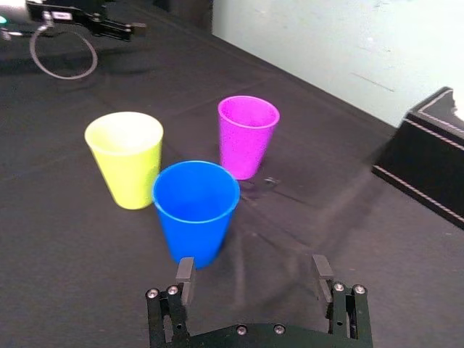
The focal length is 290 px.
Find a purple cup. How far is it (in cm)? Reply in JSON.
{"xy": [249, 119], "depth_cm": 34.0}
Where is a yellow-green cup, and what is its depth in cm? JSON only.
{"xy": [123, 141], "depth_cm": 28.0}
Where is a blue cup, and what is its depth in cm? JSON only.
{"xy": [196, 192], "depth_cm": 25.6}
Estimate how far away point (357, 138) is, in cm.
43.7
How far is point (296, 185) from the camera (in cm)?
34.6
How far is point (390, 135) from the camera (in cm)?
45.5
